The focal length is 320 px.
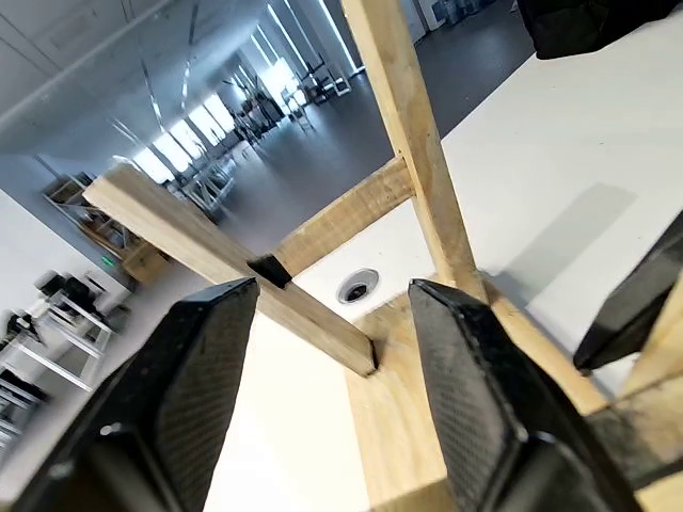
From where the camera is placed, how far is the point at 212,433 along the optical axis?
0.07 meters

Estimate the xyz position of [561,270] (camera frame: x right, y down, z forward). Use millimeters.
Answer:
(162, -2, 239)

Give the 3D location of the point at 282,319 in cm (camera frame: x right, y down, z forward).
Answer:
(-3.9, 3.0, 20.8)

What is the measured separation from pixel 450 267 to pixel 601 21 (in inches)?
20.66

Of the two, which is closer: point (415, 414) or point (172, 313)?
point (172, 313)

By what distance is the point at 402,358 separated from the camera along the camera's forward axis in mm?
242

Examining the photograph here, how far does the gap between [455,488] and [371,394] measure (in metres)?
0.17

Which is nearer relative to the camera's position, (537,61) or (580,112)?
(580,112)

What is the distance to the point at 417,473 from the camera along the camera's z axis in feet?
0.59

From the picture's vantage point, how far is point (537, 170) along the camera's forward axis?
13.46 inches

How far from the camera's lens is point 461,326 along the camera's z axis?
66mm

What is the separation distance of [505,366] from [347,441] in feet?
0.69

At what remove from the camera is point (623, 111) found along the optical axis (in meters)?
0.33

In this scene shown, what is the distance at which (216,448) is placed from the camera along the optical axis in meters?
0.07

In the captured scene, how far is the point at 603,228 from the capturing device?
247 mm

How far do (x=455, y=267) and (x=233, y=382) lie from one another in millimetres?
163

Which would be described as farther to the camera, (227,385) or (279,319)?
(279,319)
